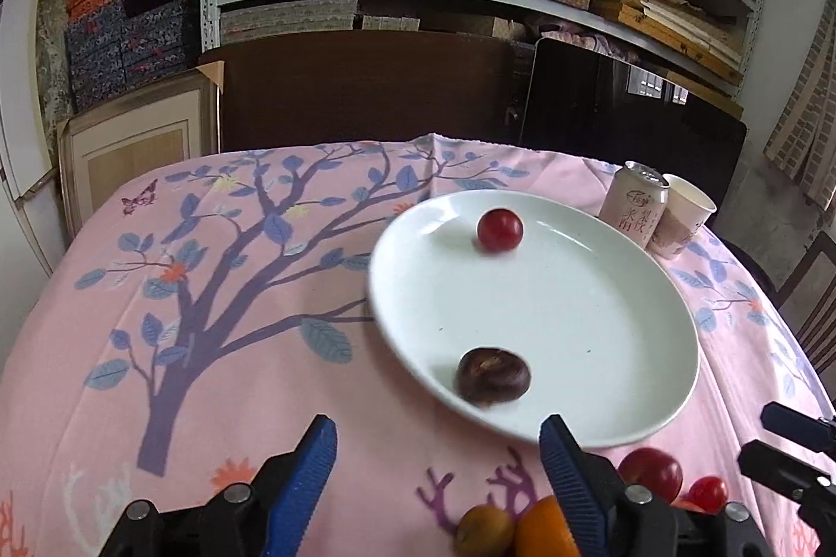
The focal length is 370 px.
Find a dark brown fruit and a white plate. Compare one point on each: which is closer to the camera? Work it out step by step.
Dark brown fruit: pixel (489, 374), depth ≈ 19.8 cm
White plate: pixel (601, 328), depth ≈ 26.5 cm
Comparison: 19.8 < 26.5
Closer to the camera: dark brown fruit
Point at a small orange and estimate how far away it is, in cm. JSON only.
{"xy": [546, 551], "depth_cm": 13.1}
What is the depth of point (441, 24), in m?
0.830
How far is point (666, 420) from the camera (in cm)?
17.9
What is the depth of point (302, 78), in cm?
76.7
